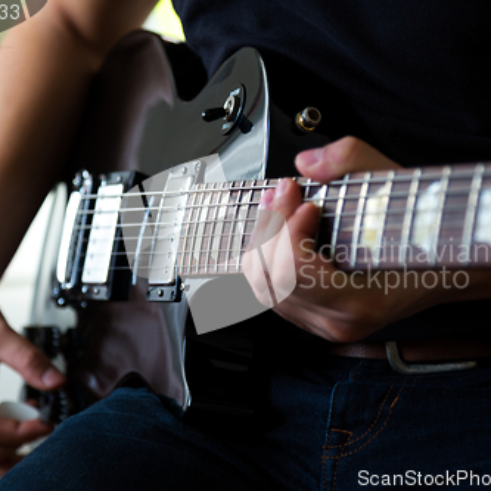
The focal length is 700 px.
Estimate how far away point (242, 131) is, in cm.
45.4
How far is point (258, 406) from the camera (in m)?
0.467
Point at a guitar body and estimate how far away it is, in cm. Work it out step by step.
Pixel: (151, 145)
Opposite edges: (130, 381), (186, 47)
Span in pixels = √((186 - 130)² + (381 - 47)²) = 339 px
Actual span ≈ 26.0 cm
Distance from the camera = focal length · actual span / span in pixels = 700 · 26.0 / 339 = 53.7 cm
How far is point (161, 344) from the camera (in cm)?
49.1
